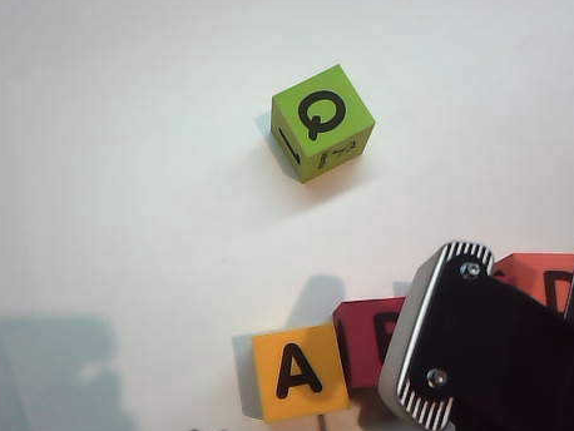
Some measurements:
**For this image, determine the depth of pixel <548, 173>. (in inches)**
16.8

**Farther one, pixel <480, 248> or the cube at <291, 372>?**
cube at <291, 372>

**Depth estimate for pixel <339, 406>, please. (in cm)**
32.4

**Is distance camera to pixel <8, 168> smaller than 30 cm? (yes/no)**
no

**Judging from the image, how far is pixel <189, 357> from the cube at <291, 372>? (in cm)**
8.3

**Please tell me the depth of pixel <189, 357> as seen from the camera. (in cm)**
37.8

